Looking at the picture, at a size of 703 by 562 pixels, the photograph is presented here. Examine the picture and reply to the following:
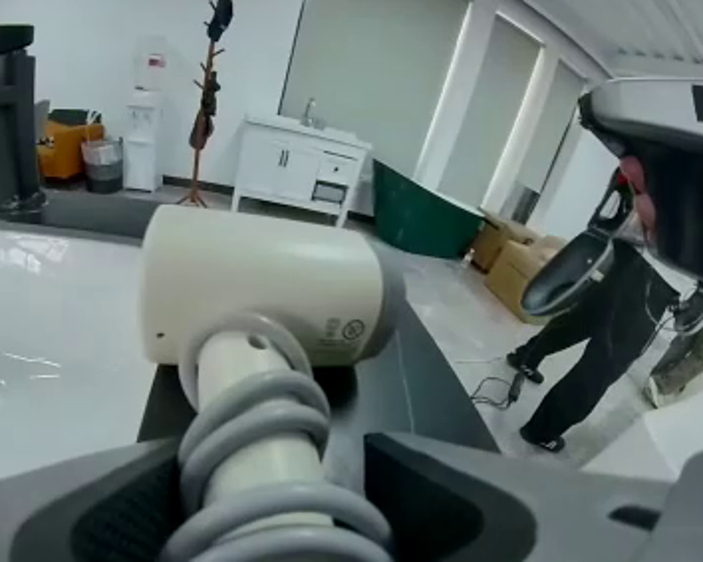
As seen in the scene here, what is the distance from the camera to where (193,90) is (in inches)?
86.20

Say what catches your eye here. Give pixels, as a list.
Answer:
- hair dryer [265, 292]

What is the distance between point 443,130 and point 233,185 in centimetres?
232.2

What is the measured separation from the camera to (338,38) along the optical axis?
2430 millimetres

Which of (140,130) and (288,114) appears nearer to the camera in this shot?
(140,130)

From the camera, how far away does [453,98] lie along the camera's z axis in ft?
9.785

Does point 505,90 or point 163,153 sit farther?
point 505,90

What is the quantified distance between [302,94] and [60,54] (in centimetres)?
236.0

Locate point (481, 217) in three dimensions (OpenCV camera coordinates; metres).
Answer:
(1.287, -0.620, 2.931)

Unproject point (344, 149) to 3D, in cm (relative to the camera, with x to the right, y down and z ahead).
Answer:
(-2.9, -106.9, 236.9)

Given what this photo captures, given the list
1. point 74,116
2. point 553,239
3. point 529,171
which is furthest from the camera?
point 529,171

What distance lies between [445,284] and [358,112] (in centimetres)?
187.9

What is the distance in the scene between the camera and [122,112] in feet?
6.692

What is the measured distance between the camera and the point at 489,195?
3739 mm

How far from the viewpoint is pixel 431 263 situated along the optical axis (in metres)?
2.847

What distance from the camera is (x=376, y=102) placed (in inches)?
112.37

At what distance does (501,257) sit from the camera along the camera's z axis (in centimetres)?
279.9

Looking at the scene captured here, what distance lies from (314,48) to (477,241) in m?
2.463
